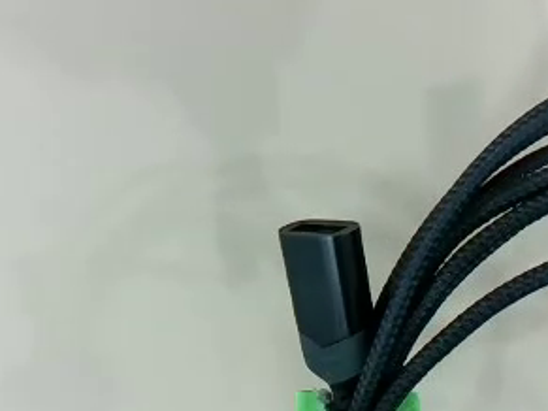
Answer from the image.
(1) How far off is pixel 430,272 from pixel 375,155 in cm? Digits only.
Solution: 11.4
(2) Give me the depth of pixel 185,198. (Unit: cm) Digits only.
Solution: 24.2
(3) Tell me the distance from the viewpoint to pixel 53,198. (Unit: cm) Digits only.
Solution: 24.3
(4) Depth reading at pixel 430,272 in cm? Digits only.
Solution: 12.7
